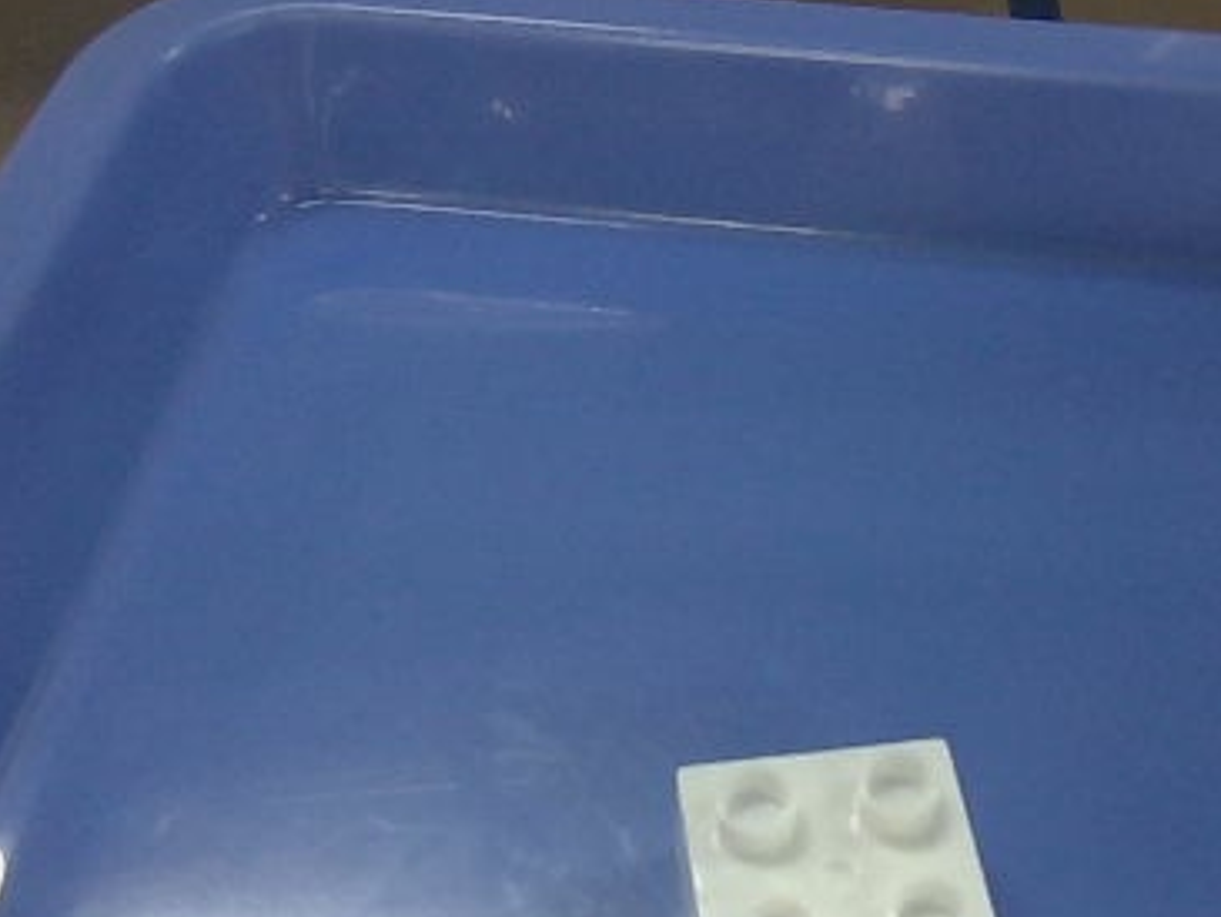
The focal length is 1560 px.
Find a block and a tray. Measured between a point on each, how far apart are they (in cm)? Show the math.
Block: pixel (834, 858), depth ≈ 17.3 cm
Tray: pixel (446, 406), depth ≈ 24.1 cm
Offset in the image plane ≈ 8.1 cm
Depth offset = 24.1 − 17.3 = 6.8 cm
Straight-line distance = √(offset in the image plane² + depth offset²) = √(8.1² + 6.8²) = 10.6 cm
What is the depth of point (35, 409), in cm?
21.5
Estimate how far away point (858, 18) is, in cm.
25.2
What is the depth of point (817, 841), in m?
0.17
